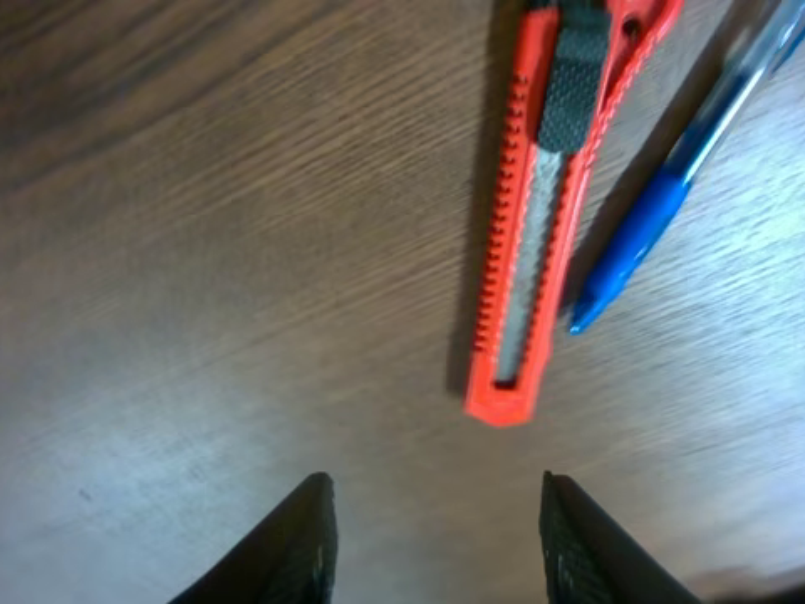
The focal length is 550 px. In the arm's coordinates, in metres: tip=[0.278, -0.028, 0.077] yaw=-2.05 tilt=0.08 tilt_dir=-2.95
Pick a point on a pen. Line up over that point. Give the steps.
Pen: at (765, 52)
Spot straight below the gripper: (429, 278)
Gap right in the image ≈ 0.090 m
Gap up in the image ≈ 0.066 m
Image right, in the arm's axes = (cos(yaw), sin(yaw)) = (cos(-2.05), sin(-2.05)) = (-0.461, -0.887)
Image up, in the arm's axes = (-sin(yaw), cos(yaw)) = (0.887, -0.461)
Move = gap right · image right + gap up · image up = 0.090 · (-0.461, -0.887) + 0.066 · (0.887, -0.461) = (0.017, -0.110) m
Goal = tip + move = (0.278, -0.028) + (0.017, -0.110) = (0.295, -0.138) m
Distance to move = √(0.017² + (-0.110)²) = 0.111 m
Lined up already (within 0.02 m)? 0.111 ≥ 0.02, so no
